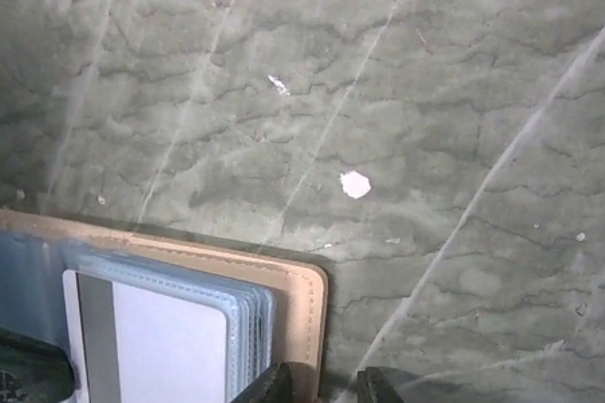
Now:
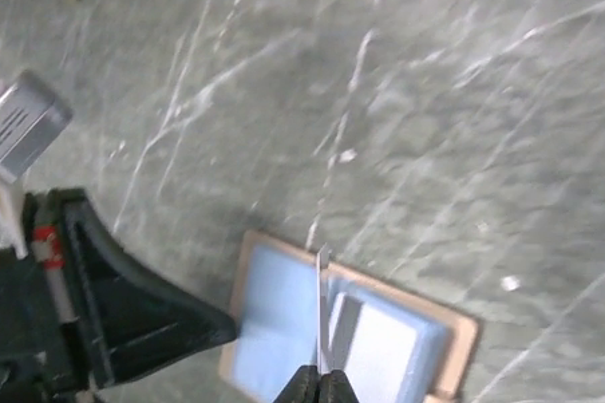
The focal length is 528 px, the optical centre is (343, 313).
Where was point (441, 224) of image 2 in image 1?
[201, 97]
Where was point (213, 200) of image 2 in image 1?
out of view
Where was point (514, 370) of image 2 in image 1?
[395, 333]
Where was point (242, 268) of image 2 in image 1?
out of view
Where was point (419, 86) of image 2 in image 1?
out of view
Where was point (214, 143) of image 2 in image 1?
out of view
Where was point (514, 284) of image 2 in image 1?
[362, 185]
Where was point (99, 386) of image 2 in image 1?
out of view
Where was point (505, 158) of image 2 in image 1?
out of view
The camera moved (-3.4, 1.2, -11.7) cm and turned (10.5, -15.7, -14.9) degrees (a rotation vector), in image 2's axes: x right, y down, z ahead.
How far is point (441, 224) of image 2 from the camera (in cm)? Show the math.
In image 1: (201, 97)
Lens distortion: small
Corrected for the turn = (201, 97) rotated by (-10.5, 15.7, 14.9) degrees = (395, 197)
Parallax in x = 395 − 441 = -46 px
Pixels from centre = 395 − 343 = 52 px
Depth = (focal length × move right − pixels from centre × move ahead) / parallax = (528 × (-3.4) − 52 × (-11.7)) / (-46) = (-1795.2 − (-608.4)) / (-46) = -1186.8 / (-46) = 25.8 cm
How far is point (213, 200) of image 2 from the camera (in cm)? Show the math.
In image 1: out of view, so can't triangulate
Depth by eye ≈ 34.9 cm
